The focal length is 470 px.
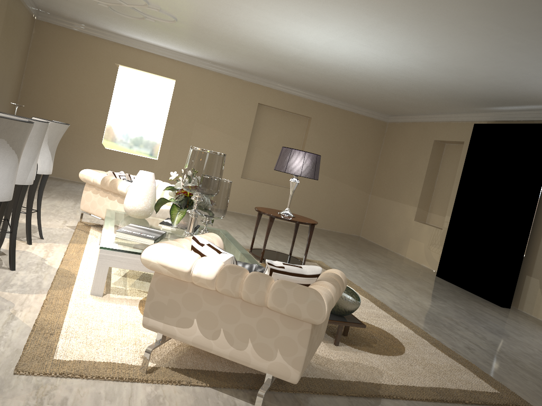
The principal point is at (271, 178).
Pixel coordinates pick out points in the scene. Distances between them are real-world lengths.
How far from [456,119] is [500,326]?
356 cm

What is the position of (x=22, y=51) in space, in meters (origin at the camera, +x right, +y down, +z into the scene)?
(-3.48, -1.77, 6.57)

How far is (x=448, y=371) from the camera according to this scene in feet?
9.39

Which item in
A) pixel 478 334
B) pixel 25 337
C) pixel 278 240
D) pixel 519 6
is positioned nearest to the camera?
pixel 25 337

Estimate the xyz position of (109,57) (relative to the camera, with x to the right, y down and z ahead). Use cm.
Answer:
(-251, -187, 729)

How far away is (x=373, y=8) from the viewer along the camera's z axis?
3682mm

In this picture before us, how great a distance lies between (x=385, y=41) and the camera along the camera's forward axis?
4.44 meters

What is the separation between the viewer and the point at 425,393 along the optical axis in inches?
97.7

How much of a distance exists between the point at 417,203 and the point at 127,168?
471 cm

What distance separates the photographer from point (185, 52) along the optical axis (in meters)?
7.35

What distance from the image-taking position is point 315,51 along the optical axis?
17.8 feet

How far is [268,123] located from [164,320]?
649 centimetres

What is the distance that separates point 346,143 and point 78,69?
4718mm

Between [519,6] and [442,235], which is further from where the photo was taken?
[442,235]

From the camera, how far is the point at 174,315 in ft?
6.73

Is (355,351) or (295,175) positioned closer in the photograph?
(355,351)

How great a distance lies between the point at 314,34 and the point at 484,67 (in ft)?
5.50

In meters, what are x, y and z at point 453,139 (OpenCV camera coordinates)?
(2.76, -0.58, 7.07)

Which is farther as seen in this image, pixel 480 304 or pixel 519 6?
pixel 480 304

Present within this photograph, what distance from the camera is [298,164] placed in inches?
182

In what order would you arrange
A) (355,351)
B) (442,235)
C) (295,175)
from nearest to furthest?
(355,351) < (295,175) < (442,235)

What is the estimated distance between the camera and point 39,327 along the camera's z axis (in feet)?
7.17

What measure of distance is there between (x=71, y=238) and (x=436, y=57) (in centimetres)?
374
